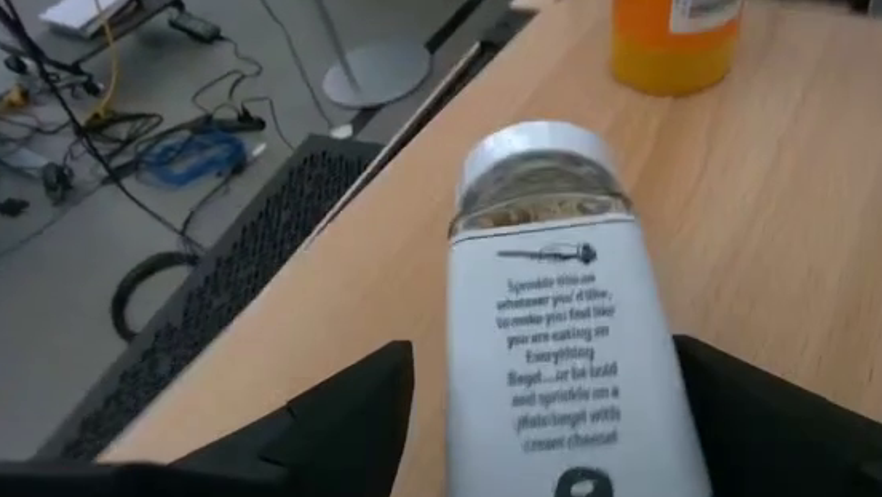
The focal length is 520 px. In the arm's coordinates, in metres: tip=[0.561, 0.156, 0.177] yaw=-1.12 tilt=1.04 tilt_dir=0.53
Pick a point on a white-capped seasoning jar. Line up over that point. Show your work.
White-capped seasoning jar: at (561, 357)
Where the gripper would land: (546, 363)
Offset right in the image ≈ 0.004 m
Offset up in the image ≈ -0.008 m
Image right, in the arm's axes = (cos(yaw), sin(yaw)) = (cos(-1.12), sin(-1.12)) = (0.436, -0.900)
Image up, in the arm's axes = (-sin(yaw), cos(yaw)) = (0.900, 0.436)
Move = offset right · image right + offset up · image up = 0.004 · (0.436, -0.900) + (-0.008) · (0.900, 0.436) = (-0.005, -0.007) m
New position = tip + move = (0.561, 0.156) + (-0.005, -0.007) = (0.556, 0.149) m
Length of the move = √((-0.005)² + (-0.007)²) = 0.009 m
Already lined up (within 0.02 m)? 0.009 < 0.02, so yes
